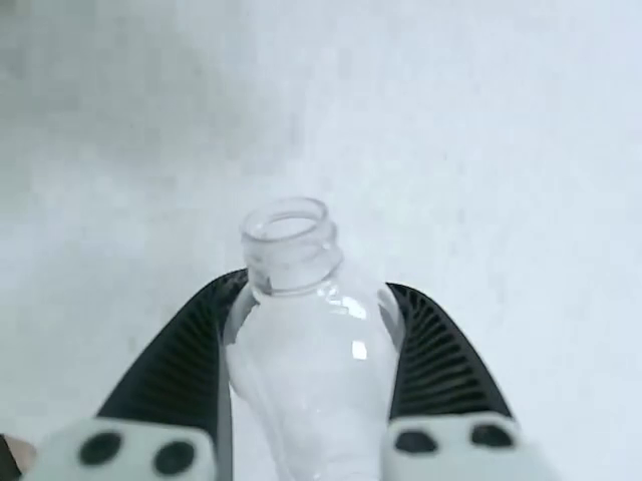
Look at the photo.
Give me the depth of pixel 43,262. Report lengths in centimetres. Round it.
The camera is 16cm from pixel 43,262.
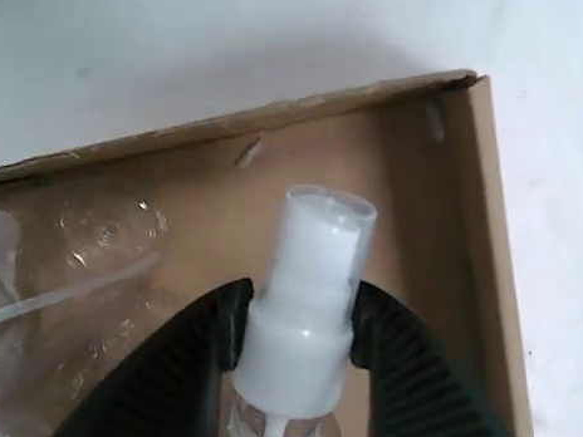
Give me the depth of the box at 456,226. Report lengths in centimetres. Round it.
The camera is 19cm from the box at 456,226.
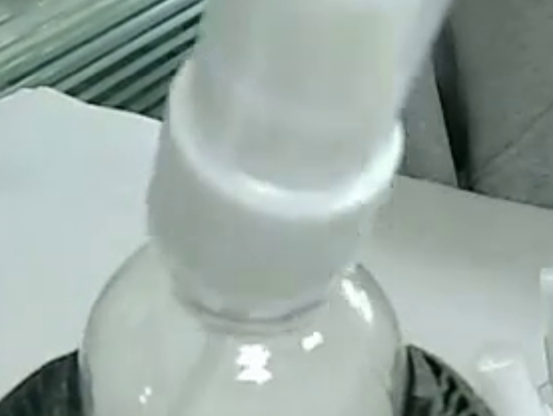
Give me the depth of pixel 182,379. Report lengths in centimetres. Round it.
The camera is 11cm from pixel 182,379.
